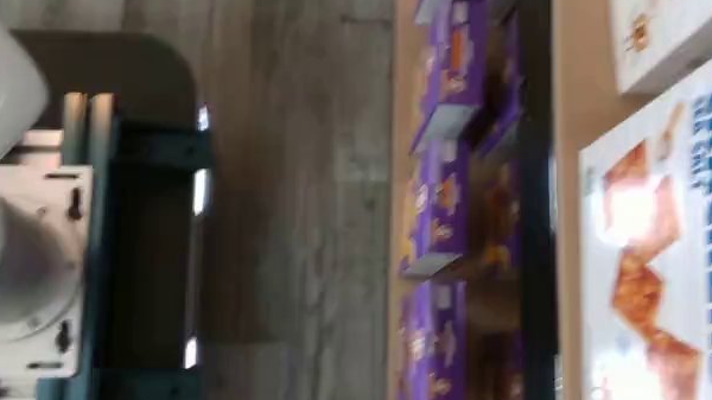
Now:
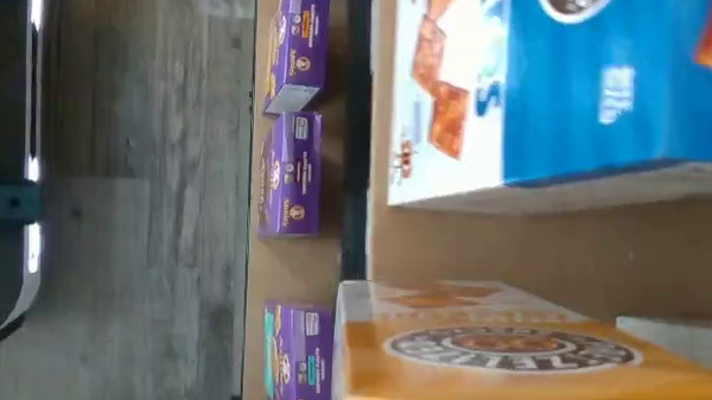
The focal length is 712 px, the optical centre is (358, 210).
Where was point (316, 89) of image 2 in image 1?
[458, 255]
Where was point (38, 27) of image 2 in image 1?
[198, 214]
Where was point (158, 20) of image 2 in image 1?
[297, 190]
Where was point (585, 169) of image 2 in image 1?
out of view
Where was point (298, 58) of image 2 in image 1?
[439, 227]
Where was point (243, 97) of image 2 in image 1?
[378, 258]
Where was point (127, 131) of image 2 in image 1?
[268, 296]
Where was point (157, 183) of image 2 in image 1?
[295, 347]
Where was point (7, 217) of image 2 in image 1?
out of view
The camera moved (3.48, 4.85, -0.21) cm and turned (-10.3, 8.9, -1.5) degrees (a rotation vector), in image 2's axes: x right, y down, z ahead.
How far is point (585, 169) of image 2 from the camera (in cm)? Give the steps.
Match in image 1: out of view, so can't triangulate
Depth by eye ≈ 18.5 cm
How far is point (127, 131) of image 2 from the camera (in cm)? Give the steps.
Match in image 1: (268, 296)
Lens distortion: small
Without the rotation = (268, 296) rotated by (10.3, -8.9, 1.5) degrees = (152, 164)
Shift in y = 164 − 131 = 33 px
Pixels from centre = 164 − 210 = -46 px
Depth = (focal length × move down − pixels from centre × move ahead) ÷ shift = (712 × 4.85 − (-46) × (-0.21)) ÷ 33 = (3453.2 − 9.66) ÷ 33 = 3443.54 ÷ 33 = 104.3 cm
